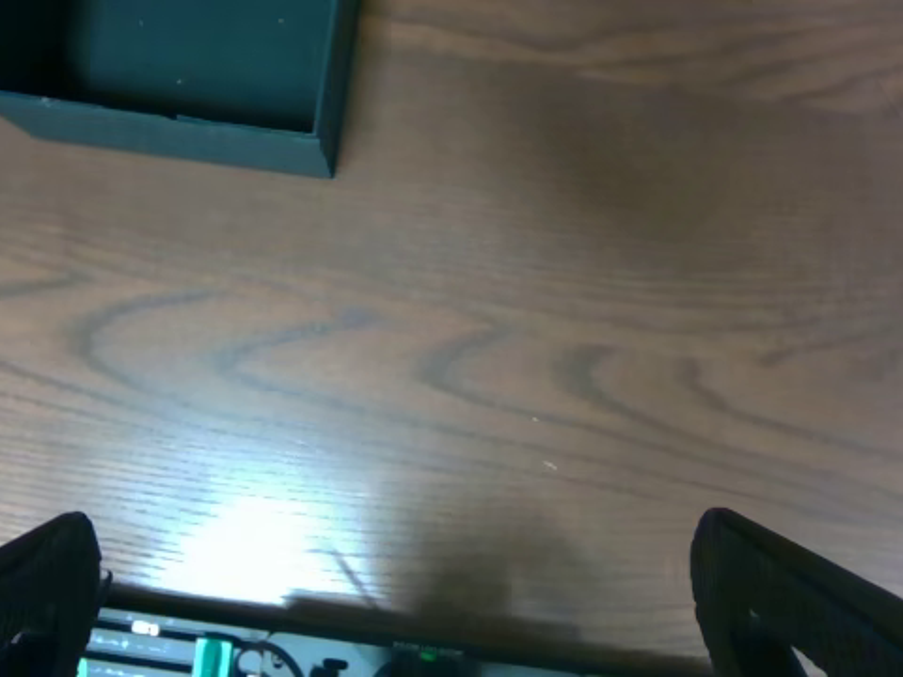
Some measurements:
my fingertips and the box located at (179, 78): how far apart? 0.406m
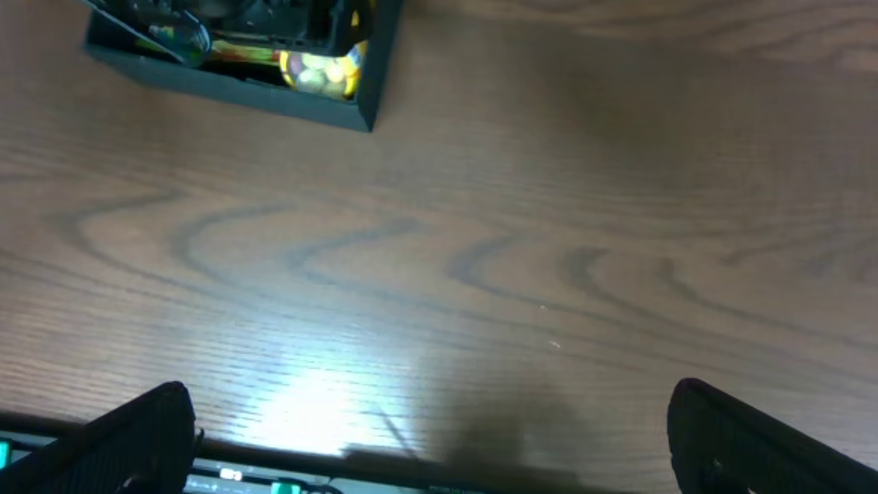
my fingertips and the box located at (112, 45): how far apart? 0.397m
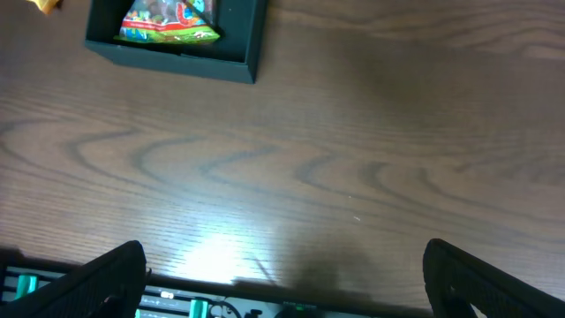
my fingertips and the box located at (179, 60): how far apart? 0.321m
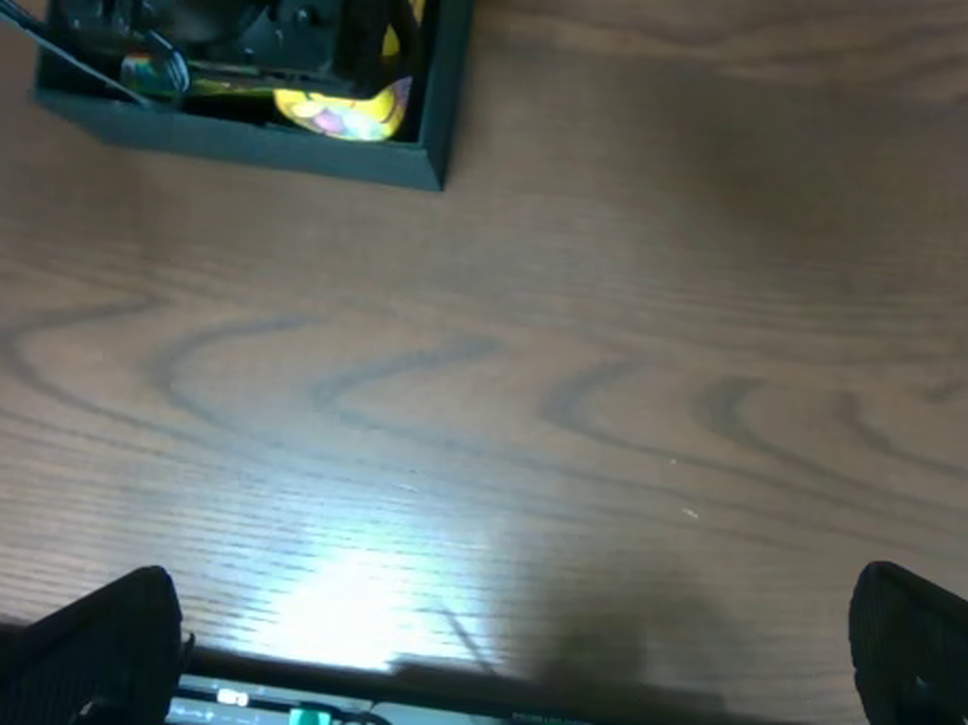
my fingertips and the box located at (405, 160): how far apart? 0.310m
